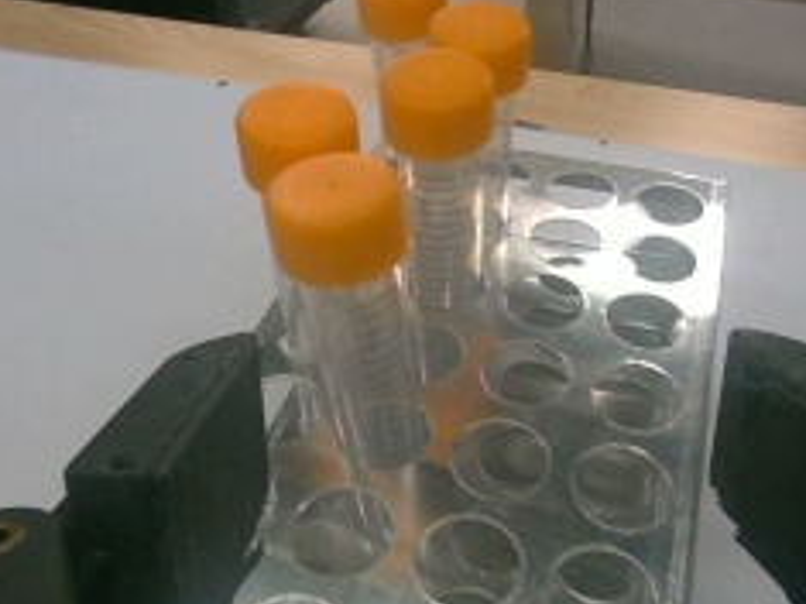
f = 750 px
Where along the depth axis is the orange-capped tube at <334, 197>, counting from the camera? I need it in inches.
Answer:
4.1 inches
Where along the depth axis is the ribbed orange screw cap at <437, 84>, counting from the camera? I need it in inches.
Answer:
5.2 inches
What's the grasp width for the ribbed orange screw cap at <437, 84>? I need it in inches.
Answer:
0.8 inches
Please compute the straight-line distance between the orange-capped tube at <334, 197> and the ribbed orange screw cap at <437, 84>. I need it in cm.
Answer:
4.1 centimetres
